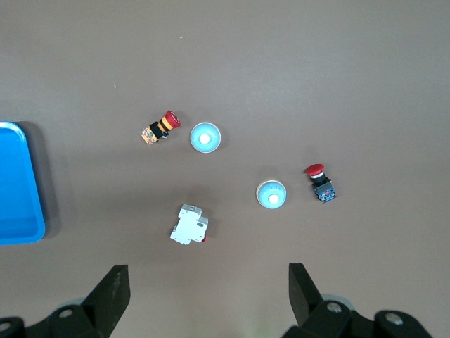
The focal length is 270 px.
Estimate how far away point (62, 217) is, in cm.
61.3
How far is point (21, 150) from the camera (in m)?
0.55
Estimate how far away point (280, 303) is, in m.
0.66
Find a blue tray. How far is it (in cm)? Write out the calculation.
Position in the image: (22, 225)
Edges: (22, 131), (22, 243)
Size in pixels = 243 - 131 = 112 px
Real size ≈ 24.5 cm
Depth = focal length · real size / size in pixels = 270 · 24.5 / 112 = 59.1 cm
